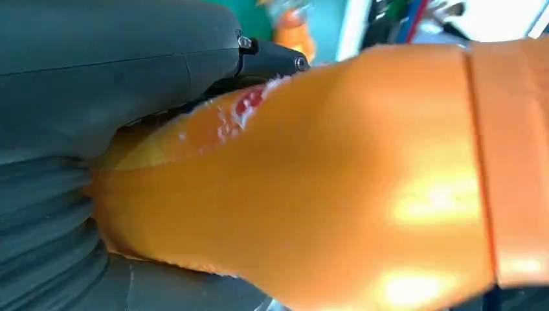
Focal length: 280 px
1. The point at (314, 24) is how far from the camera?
54.2 centimeters
